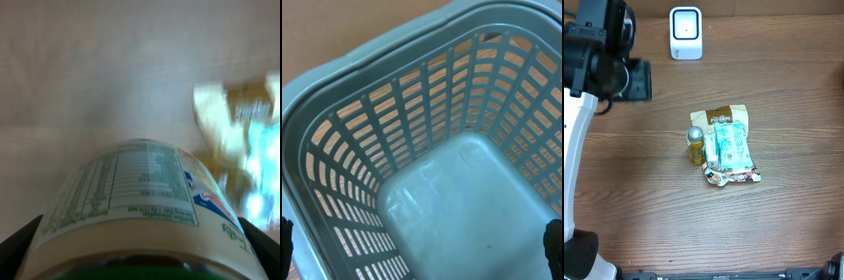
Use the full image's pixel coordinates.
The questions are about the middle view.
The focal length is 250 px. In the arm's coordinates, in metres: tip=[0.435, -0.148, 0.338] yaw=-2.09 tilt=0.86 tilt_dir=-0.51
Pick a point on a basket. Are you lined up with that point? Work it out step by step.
Basket: pixel (459, 203)
Where the gripper would land if lowered straight down: (425, 248)
Gap right in the image ≈ 0.053 m
Gap up in the image ≈ 0.067 m
Image right, in the arm's axes = (cos(yaw), sin(yaw)) = (cos(-2.09), sin(-2.09)) = (-0.496, -0.868)
Image up, in the arm's axes = (-sin(yaw), cos(yaw)) = (0.868, -0.496)
Move = gap right · image right + gap up · image up = 0.053 · (-0.496, -0.868) + 0.067 · (0.868, -0.496) = (0.032, -0.079) m
Goal = tip + move = (0.435, -0.148) + (0.032, -0.079) = (0.467, -0.227) m
Length of the move = √(0.032² + (-0.079)²) = 0.085 m
Lined up (within 0.02 m)? 0.085 ≥ 0.02, so no
